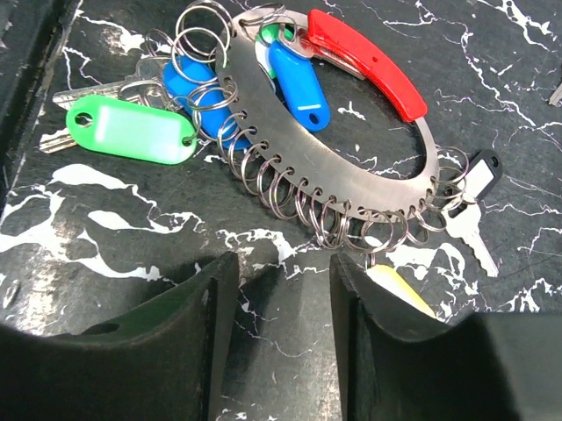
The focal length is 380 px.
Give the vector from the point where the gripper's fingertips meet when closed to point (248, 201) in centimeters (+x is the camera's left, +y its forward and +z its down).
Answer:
(1.5, 2.4, -2.3)

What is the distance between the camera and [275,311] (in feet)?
0.556

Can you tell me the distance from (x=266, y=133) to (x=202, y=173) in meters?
0.033

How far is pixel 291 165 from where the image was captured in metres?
0.172

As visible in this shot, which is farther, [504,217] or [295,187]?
[504,217]

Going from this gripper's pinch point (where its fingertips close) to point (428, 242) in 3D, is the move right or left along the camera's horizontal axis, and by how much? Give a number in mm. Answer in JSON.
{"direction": "right", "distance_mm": 80}

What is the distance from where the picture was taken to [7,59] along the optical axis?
0.504 ft

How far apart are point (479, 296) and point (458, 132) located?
0.096 metres

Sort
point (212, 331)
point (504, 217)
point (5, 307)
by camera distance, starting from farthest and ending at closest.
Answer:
point (504, 217) > point (5, 307) > point (212, 331)

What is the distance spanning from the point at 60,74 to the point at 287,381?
15.9cm

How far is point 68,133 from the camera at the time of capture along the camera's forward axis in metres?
0.154

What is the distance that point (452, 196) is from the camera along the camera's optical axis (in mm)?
196

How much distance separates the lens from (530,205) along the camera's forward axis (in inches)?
9.14

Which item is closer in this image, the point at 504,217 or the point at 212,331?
the point at 212,331

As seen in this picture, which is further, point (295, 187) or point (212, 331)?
point (295, 187)

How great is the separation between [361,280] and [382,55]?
0.144 meters

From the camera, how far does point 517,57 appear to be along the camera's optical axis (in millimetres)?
250

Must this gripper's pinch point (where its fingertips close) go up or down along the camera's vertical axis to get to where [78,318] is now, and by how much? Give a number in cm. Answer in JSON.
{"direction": "down", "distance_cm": 2.1}

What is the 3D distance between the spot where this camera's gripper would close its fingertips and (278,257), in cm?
2.5

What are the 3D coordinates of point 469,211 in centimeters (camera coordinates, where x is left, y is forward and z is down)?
(-10.7, 21.0, 0.1)

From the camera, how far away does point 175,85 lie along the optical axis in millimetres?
166

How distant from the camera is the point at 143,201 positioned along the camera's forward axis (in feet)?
0.522

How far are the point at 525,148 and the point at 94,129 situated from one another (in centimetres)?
24.8

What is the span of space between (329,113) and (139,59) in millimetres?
89

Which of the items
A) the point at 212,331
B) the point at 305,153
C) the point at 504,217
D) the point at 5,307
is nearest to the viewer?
the point at 212,331

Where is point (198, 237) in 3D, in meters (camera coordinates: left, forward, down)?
(0.035, 0.164, 0.011)

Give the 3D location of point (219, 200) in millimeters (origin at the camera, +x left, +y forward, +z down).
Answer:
(27, 169, -4)
